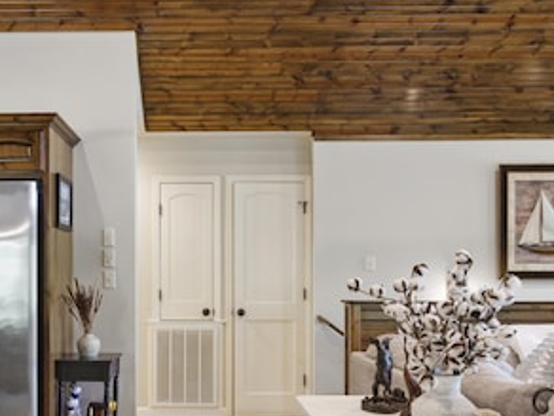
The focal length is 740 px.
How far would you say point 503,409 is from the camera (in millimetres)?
2339

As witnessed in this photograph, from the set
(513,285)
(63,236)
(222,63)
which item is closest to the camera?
(513,285)

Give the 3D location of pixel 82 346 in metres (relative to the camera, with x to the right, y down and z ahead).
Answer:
(-1.23, 0.88, 4.56)

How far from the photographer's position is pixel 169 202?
253 inches

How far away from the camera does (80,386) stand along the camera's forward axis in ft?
15.8

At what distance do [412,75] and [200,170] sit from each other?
1.92m

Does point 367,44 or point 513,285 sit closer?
point 513,285

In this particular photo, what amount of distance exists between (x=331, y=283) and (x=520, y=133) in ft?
6.53

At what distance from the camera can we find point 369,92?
236 inches

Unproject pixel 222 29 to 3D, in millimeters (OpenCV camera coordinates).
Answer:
(-387, -1234, 5236)

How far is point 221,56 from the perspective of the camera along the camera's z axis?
549cm

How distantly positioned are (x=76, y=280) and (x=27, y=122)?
1255 mm

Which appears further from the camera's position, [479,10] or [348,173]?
[348,173]

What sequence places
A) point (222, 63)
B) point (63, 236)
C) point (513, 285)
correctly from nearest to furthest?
point (513, 285) < point (63, 236) < point (222, 63)

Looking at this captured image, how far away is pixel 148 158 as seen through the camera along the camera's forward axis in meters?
6.46

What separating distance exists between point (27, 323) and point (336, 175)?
3.13 metres

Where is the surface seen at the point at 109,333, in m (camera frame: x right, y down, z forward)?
(-1.16, 0.87, 5.01)

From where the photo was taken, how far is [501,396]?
238 cm

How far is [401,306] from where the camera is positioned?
2234 mm

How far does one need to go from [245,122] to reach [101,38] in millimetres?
1543

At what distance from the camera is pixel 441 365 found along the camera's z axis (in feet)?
7.05

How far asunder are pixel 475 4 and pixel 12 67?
10.4 feet
